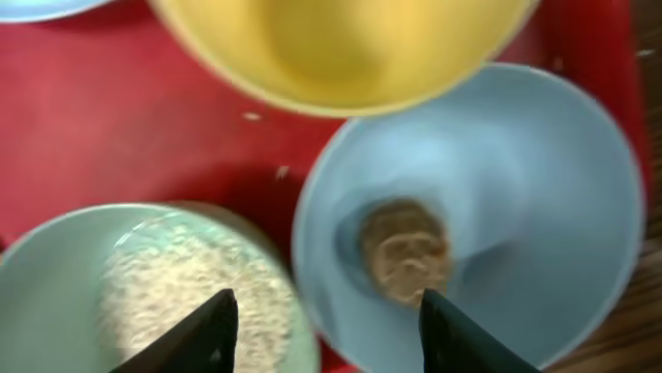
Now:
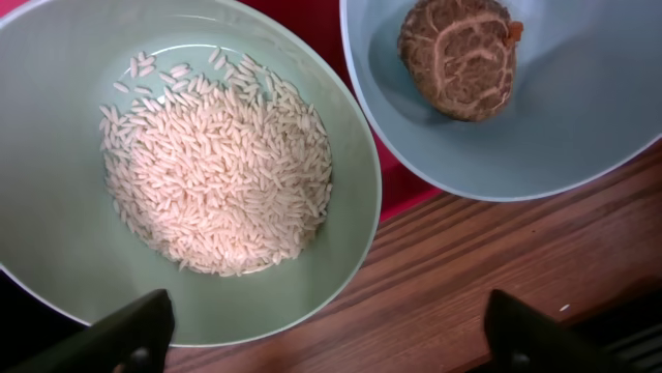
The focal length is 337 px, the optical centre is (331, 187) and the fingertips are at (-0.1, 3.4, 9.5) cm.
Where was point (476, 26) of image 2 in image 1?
[411, 242]
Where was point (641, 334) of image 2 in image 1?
out of view
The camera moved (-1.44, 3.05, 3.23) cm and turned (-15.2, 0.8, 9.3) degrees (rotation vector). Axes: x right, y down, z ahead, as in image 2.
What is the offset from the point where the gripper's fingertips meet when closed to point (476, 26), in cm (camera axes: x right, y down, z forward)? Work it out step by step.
Same point in image 1: (411, 242)
Lens distortion: small
With the camera's turn undone = (411, 242) rotated by (15.2, -0.8, -9.3) degrees = (406, 139)
Parallax in y = 139 − 26 = 113 px
Pixels from centre = 139 − 187 = -48 px
Depth = (focal length × move down − pixels from centre × move ahead) ÷ parallax = (337 × 3.05 − (-48) × 3.23) ÷ 113 = (1027.85 − (-155.04)) ÷ 113 = 1182.89 ÷ 113 = 10.5 cm
Right of the camera = (x − centre x) × depth ÷ focal length = (476 − 331) × 10.5 ÷ 337 = 4.5 cm
Down from the camera = (y − centre y) × depth ÷ focal length = (26 − 187) × 10.5 ÷ 337 = -5.0 cm
Offset = (right, down, depth) − fingertips = (4.5, -5.0, 10.5) − (-0.1, 3.4, 9.5) = (4.6, -8.4, 1.0) cm
Would closing now pinch that exact spot? no
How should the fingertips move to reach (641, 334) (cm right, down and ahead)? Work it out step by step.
Same point in image 1: out of view, so can't triangulate
Estimated depth ≈ 21.9 cm
Right of the camera ≈ 20.4 cm
Down from the camera ≈ 9.6 cm
Offset = (right, down, depth) − fingertips = (20.4, 9.6, 21.9) − (-0.1, 3.4, 9.5) = (20.5, 6.2, 12.4) cm
Would closing now pinch that exact spot? no
